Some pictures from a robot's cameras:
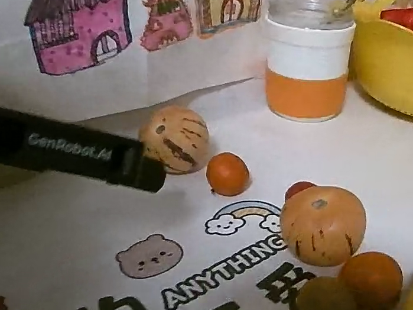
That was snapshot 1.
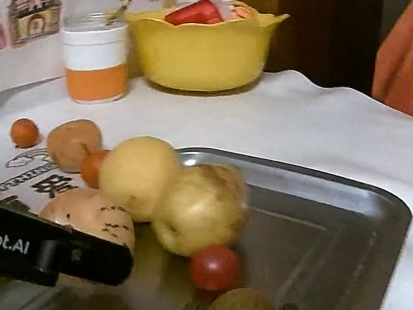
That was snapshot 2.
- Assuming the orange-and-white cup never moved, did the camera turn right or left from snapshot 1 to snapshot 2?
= right
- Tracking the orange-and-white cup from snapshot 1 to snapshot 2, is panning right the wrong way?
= yes
